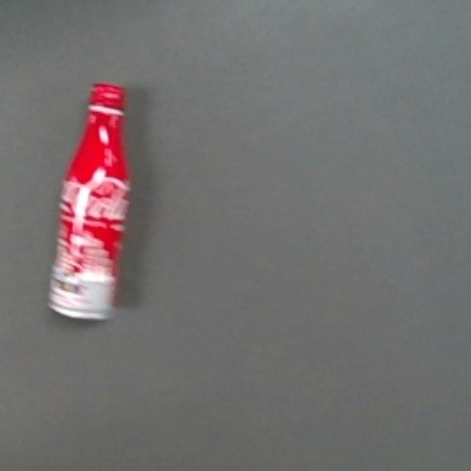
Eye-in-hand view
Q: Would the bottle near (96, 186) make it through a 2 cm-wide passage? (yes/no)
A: No
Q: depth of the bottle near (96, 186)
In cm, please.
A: 51.4 cm
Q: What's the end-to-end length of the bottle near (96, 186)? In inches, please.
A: 7.1 in
